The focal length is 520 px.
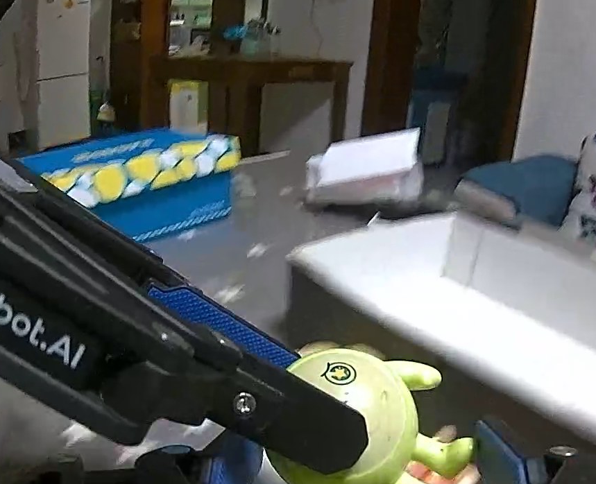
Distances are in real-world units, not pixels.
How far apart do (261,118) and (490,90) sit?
1.782 metres

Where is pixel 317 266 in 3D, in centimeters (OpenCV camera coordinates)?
(1.3, 1.7, 35.1)

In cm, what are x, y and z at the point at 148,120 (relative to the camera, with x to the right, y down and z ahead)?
(-118.9, -96.8, 388.7)

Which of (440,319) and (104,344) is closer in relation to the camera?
(104,344)

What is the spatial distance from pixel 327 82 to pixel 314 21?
40.2 cm

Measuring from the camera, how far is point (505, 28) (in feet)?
11.333

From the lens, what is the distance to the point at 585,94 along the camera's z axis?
183.9cm

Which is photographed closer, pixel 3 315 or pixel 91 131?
pixel 3 315

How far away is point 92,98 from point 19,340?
15.795 ft

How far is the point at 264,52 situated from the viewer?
9.304 ft

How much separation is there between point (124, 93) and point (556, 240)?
4455mm

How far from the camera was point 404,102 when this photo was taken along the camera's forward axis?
9.186 feet

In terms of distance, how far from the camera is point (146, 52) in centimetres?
422.3

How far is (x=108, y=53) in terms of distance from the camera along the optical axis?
14.652 feet

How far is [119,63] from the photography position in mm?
4426

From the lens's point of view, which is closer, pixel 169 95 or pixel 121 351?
pixel 121 351

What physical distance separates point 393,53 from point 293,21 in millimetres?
696

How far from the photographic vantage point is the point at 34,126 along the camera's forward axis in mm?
3981

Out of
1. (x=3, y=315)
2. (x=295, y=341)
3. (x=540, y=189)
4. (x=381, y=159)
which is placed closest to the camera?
(x=3, y=315)

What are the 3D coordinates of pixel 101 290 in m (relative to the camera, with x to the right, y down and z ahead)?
(-0.032, 0.007, 0.080)

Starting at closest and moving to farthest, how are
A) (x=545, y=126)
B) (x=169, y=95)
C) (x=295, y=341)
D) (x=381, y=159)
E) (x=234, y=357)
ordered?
(x=234, y=357), (x=295, y=341), (x=381, y=159), (x=545, y=126), (x=169, y=95)

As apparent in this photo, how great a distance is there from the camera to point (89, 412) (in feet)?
0.259

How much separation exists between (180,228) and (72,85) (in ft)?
13.566
